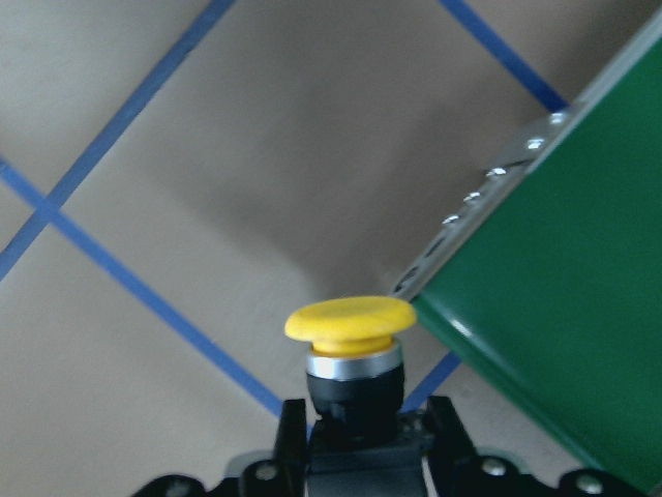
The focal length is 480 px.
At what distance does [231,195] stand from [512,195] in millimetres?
156

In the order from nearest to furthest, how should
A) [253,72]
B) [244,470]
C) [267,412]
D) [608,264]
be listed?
1. [244,470]
2. [608,264]
3. [253,72]
4. [267,412]

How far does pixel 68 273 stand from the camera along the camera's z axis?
284 millimetres

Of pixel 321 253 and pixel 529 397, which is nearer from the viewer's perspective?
pixel 529 397

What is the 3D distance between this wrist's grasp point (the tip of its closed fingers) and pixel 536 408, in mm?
98

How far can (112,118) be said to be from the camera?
27.3 cm

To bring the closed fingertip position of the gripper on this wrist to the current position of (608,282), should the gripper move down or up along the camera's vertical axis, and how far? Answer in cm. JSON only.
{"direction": "up", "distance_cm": 4.3}

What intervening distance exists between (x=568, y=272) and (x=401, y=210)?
98 mm

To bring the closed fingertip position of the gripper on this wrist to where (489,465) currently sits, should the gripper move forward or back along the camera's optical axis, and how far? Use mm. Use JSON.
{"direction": "back", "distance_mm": 48}

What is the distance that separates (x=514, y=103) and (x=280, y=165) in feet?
0.451

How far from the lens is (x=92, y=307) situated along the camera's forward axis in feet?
0.941

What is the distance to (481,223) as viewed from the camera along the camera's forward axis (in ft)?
0.652

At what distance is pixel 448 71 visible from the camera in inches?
10.65

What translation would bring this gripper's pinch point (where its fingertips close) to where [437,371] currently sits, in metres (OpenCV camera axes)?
(0.048, 0.014, 0.122)

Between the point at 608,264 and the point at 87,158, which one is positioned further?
the point at 87,158

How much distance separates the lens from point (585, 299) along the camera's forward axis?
210mm

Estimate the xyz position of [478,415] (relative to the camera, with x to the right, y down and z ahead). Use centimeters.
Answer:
(8.6, 10.1, 28.7)

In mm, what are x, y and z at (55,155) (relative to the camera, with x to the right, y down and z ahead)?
(-161, -53, 275)

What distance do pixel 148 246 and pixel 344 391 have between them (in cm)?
19.0

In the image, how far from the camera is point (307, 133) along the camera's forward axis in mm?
276

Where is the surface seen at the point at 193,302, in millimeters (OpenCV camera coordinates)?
(-85, 33, 287)

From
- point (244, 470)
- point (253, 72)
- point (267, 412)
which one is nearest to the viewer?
point (244, 470)

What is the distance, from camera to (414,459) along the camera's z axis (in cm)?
13.3

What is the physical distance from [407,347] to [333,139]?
0.425 feet

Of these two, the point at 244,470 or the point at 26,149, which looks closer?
the point at 244,470

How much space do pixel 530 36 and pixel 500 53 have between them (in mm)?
19

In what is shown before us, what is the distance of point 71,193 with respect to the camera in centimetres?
27.8
